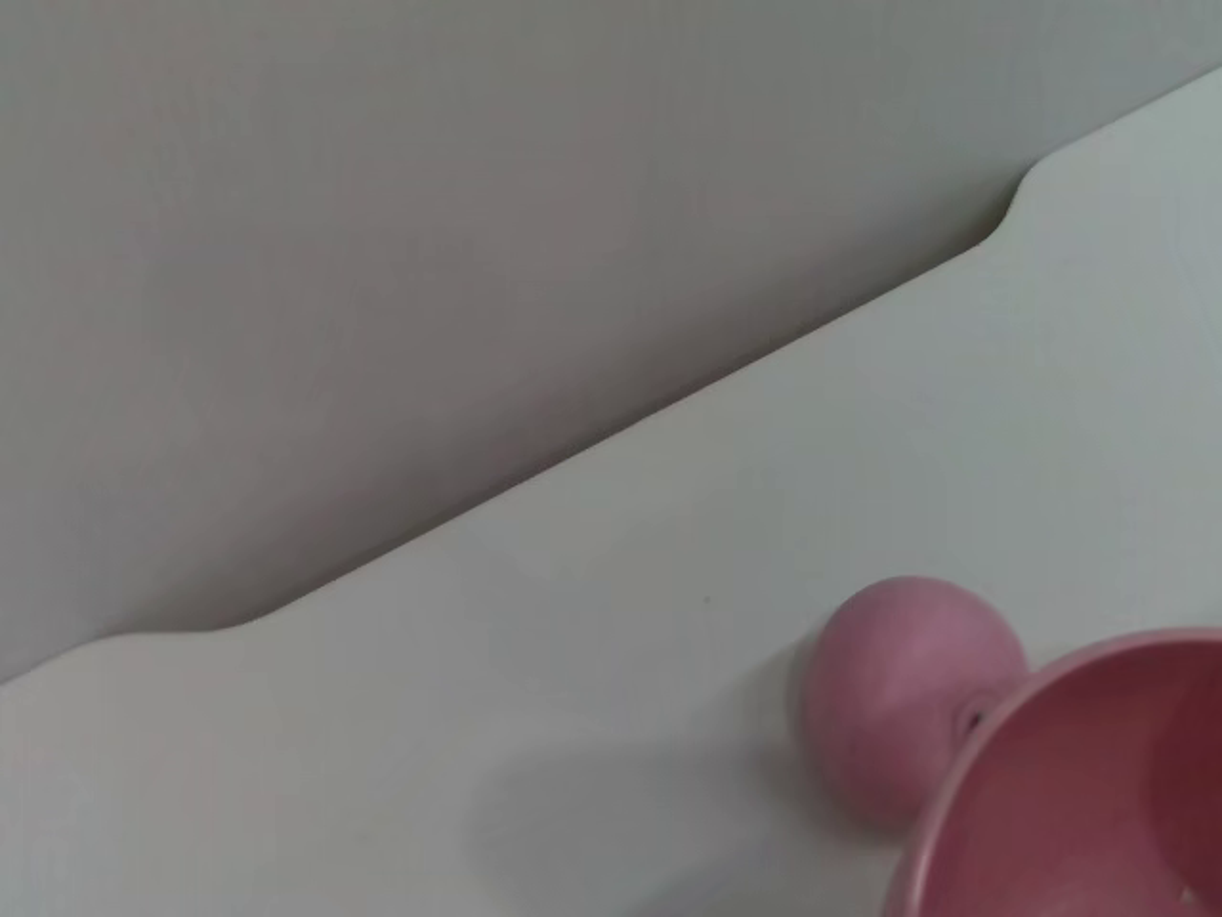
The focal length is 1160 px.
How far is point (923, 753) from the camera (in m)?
0.298
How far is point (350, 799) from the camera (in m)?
0.347
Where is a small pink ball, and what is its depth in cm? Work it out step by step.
Location: (900, 700)
Edge pixels: (822, 781), (970, 594)
Size in the image = √((970 - 822)² + (781 - 594)²) = 238 px
True size ≈ 6.5 cm
Distance = focal length · true size / size in the image = 1160 · 6.5 / 238 = 31.7 cm
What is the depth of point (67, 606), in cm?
37.2
